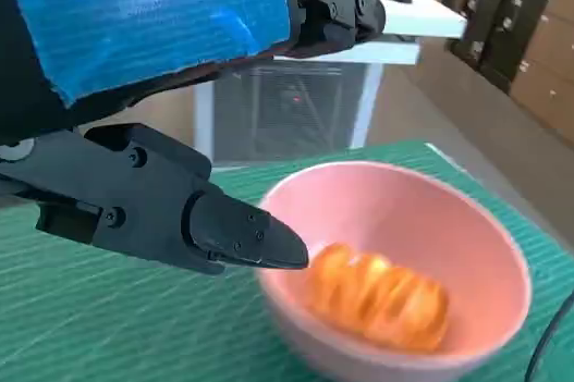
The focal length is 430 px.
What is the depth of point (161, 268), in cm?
38.0
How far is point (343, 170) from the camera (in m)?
0.40
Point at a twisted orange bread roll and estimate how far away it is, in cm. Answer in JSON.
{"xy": [380, 297], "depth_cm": 33.4}
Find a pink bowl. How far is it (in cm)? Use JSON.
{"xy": [487, 255], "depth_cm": 33.7}
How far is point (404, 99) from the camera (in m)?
2.41
